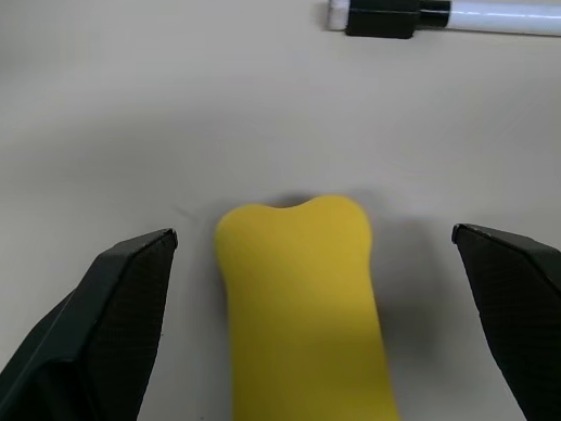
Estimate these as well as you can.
From the viewpoint of this photo, the point at 359,367 is 9 centimeters away.
From the viewpoint of this photo, the point at 316,335 is 9 centimeters away.
From the viewpoint of this photo, the point at 335,3 is 14 centimeters away.
From the viewpoint of this photo, the point at 346,388 is 9 centimeters away.
